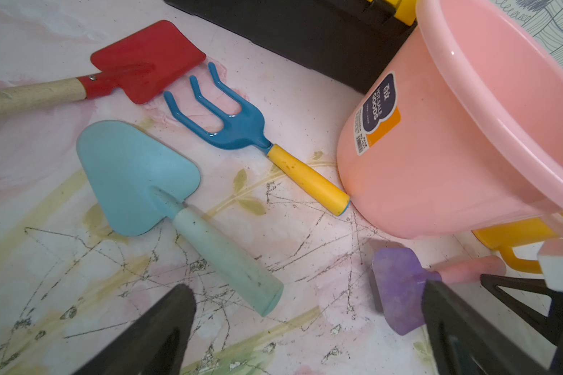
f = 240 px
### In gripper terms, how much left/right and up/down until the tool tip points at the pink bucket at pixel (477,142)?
103 millimeters to the right / 30 millimeters up

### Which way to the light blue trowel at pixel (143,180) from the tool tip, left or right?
left

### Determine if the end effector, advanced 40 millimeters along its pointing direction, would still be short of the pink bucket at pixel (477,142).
yes

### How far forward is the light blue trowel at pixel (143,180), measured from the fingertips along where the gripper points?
about 116 millimeters

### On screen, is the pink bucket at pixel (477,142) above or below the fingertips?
above

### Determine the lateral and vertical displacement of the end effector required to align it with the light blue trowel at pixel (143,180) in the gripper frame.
141 millimeters to the left / 21 millimeters down

